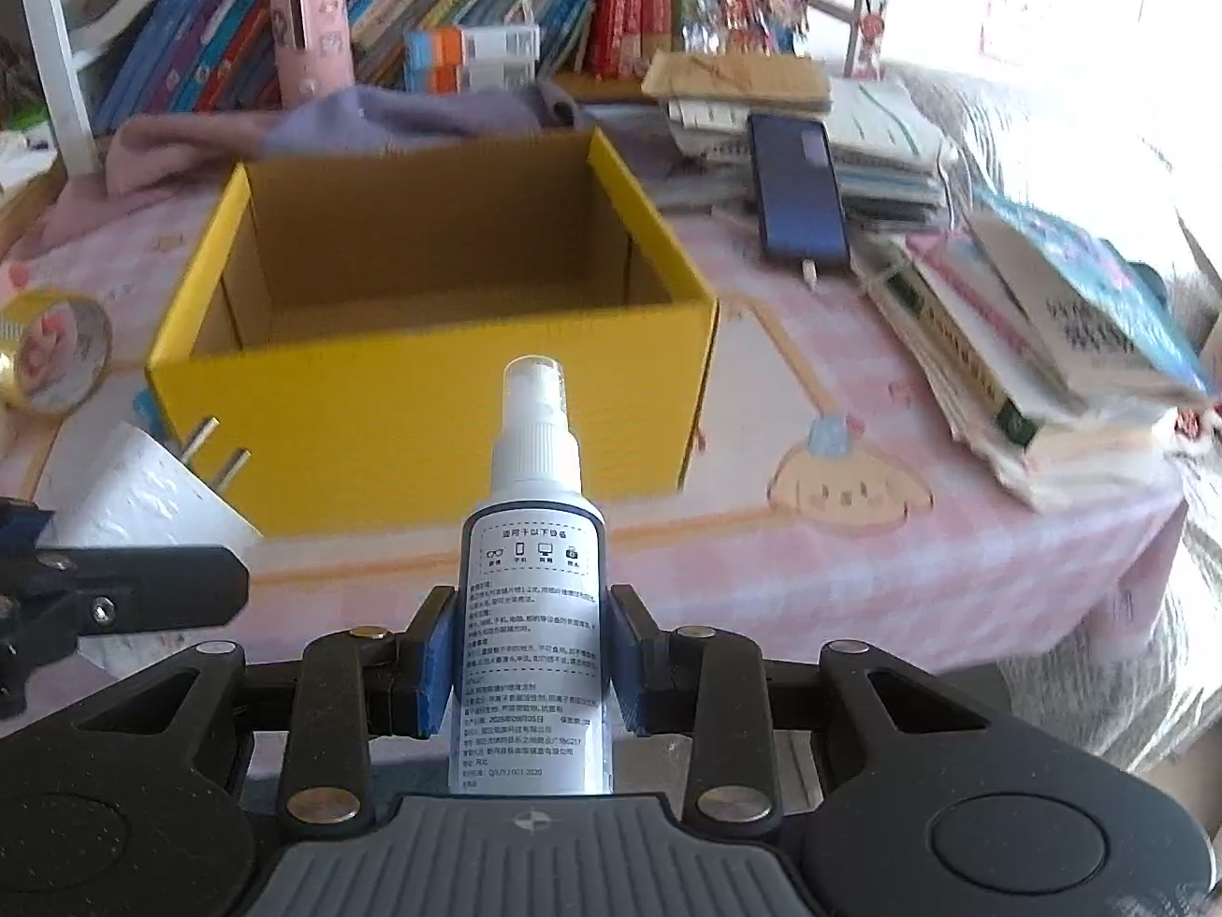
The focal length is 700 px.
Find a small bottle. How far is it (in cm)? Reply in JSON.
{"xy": [532, 719], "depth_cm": 11.4}
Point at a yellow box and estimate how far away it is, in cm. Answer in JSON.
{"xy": [351, 309], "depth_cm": 49.0}
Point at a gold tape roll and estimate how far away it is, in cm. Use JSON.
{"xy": [49, 342], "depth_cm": 42.6}
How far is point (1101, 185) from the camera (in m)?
0.871
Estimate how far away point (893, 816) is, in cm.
4.9
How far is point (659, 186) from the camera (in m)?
0.643
